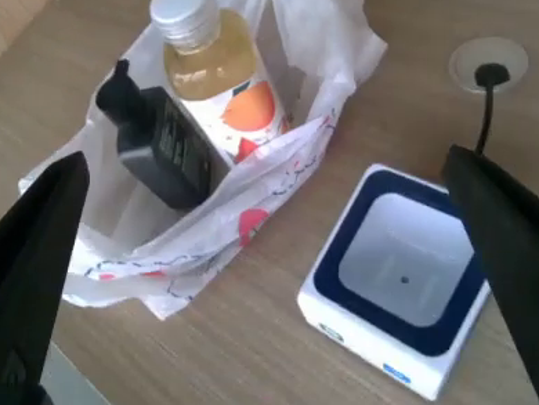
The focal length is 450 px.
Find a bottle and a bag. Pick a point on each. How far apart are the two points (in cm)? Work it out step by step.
Bottle: at (217, 76), depth ≈ 30.8 cm
Bag: at (152, 252), depth ≈ 33.8 cm
Gap across the image ≈ 13.4 cm
Depth gap = 33.8 − 30.8 = 3.0 cm
Total distance = √(gap across the image² + depth gap²) = √(13.4² + 3.0²) = 13.7 cm
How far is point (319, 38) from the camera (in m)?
0.387
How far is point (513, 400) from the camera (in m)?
0.272
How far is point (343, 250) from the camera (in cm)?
28.8
